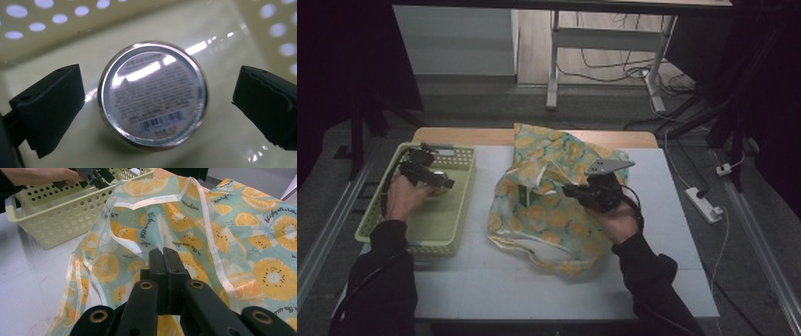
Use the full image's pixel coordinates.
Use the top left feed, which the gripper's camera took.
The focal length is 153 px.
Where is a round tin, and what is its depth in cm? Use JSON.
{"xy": [152, 95], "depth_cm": 9.0}
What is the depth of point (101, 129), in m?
0.108
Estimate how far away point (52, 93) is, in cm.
6.2
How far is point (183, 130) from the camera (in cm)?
8.8
